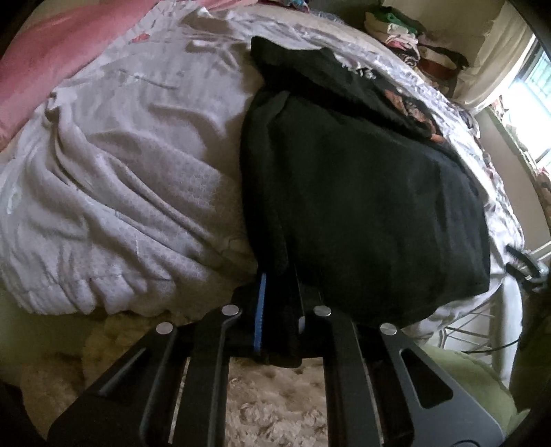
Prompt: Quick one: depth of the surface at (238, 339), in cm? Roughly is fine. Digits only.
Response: 7

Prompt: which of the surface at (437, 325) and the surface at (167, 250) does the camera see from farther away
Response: surface at (437, 325)

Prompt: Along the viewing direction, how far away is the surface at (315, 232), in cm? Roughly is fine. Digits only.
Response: 14

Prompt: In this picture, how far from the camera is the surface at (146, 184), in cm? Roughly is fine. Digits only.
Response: 12

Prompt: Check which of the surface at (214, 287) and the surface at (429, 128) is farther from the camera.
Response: surface at (429, 128)

